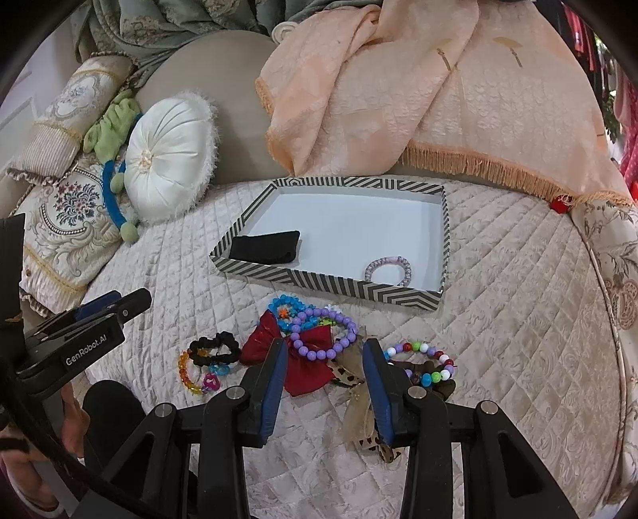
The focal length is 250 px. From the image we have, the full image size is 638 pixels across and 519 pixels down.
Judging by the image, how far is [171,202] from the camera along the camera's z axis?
20.54 inches

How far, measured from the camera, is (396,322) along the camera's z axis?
260 millimetres

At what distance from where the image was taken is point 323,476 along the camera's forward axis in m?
0.17

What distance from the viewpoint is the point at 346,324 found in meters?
0.26

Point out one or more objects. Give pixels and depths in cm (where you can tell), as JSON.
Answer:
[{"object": "round white cushion", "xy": [167, 159], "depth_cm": 47.2}, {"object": "striped tray", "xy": [319, 282], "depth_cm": 29.3}, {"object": "pale lilac hair tie", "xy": [388, 270]}, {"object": "peach fringed blanket", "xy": [418, 88], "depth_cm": 31.0}, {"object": "black cloth", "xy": [267, 248], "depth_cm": 34.5}]

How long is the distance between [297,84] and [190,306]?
469 mm

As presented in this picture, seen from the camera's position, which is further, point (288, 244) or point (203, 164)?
point (203, 164)

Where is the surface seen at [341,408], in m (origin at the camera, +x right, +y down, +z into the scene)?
(0.019, 0.117, 0.210)

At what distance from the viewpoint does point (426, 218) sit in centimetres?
35.6

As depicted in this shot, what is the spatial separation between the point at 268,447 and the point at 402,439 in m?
0.19

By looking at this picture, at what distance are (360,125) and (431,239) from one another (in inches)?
10.74

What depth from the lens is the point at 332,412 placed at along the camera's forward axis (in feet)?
0.69

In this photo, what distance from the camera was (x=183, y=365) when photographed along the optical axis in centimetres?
26.6

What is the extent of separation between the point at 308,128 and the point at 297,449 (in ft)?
1.76

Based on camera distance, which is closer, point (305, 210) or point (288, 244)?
point (288, 244)

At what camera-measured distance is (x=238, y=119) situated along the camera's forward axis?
0.51 metres

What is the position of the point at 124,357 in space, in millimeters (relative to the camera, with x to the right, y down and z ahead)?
(-330, 125, 301)

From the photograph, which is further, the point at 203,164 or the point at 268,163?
the point at 268,163
